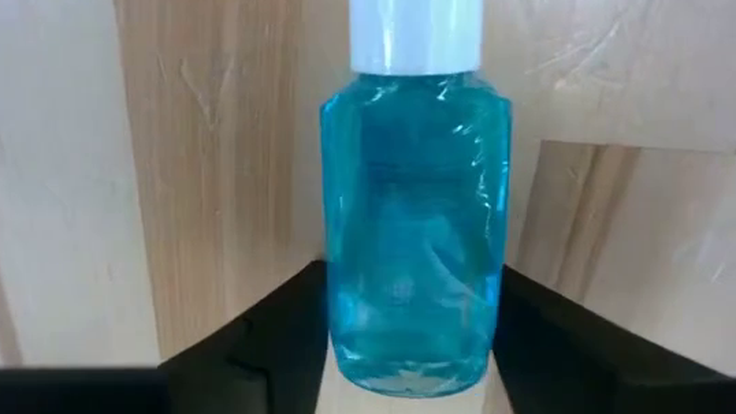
proximity winner the spot at 397,51 vs the spot at 538,215 ... spot at 397,51
the spot at 401,325 distance to camera (millimetres) ... 81
the spot at 350,364 observed depth (millimetres) ... 86
sensor-to-spot at 402,56 distance (millimetres) ... 71
the spot at 452,272 camera distance (millimetres) ... 78
depth reading for the spot at 441,272 (millimetres) ... 78
dist the spot at 350,364 to the spot at 401,325 (millimetres) ... 14
the spot at 402,56 to the spot at 538,215 straight line (millimetres) ... 45
